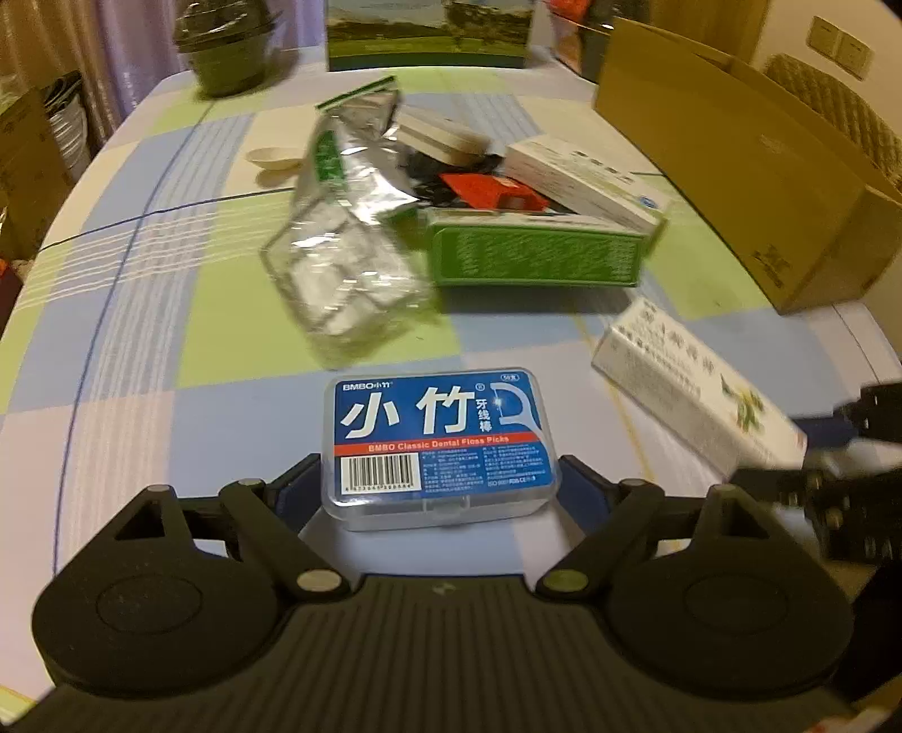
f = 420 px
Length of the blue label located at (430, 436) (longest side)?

7.3 centimetres

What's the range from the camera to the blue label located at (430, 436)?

14.0 centimetres

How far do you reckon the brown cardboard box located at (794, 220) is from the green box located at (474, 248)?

24.2 centimetres

